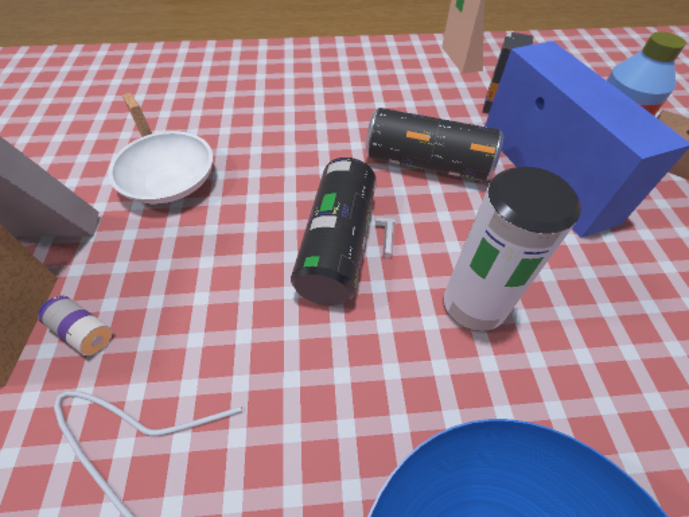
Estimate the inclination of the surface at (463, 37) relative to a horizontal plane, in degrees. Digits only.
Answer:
89
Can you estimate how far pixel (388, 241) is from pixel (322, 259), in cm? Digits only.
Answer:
9.0
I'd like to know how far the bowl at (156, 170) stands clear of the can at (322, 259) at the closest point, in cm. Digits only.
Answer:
11.3
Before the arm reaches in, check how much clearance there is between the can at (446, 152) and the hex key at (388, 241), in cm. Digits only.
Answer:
7.1
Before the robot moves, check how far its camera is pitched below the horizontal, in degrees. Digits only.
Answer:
54
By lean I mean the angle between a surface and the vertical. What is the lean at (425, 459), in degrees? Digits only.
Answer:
21
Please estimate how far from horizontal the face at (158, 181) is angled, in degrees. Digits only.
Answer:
0
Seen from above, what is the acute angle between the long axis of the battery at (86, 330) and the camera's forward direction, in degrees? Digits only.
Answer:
59
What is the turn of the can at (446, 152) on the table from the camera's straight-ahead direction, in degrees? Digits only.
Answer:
74
